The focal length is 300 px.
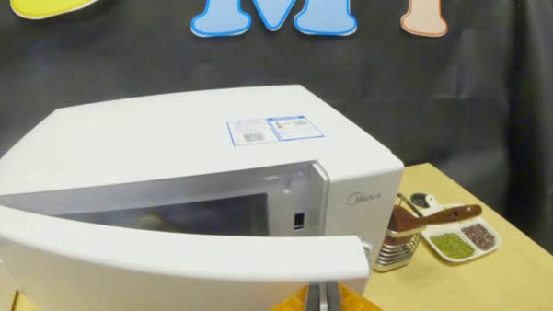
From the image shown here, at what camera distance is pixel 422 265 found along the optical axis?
1.448 ft

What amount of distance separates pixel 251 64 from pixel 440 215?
19.11 inches

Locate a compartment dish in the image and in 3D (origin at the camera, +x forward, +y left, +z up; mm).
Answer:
(460, 241), at (464, -348, -192)

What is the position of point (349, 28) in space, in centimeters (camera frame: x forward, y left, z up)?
(60.6, -15.8, 33.3)

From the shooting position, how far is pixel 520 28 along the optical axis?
0.619 m

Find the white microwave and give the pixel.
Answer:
(193, 151)

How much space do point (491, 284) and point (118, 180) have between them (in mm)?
574

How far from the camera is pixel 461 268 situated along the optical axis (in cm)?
42.0

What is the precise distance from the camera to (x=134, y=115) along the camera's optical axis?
360 mm

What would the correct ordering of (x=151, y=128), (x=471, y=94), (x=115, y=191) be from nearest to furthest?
(x=115, y=191), (x=151, y=128), (x=471, y=94)

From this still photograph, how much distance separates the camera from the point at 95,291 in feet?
0.480

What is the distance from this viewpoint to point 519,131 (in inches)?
29.18

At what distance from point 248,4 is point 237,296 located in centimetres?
58.9

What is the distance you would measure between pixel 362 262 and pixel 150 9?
0.583m

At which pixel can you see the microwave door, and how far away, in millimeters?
[166, 275], 139 millimeters

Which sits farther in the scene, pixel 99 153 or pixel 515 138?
pixel 515 138

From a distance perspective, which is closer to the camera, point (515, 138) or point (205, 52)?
point (205, 52)

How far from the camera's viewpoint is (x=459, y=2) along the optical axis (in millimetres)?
614

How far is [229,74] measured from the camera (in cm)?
59.6

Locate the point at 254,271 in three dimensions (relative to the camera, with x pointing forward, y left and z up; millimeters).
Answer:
(142, 13, -68)
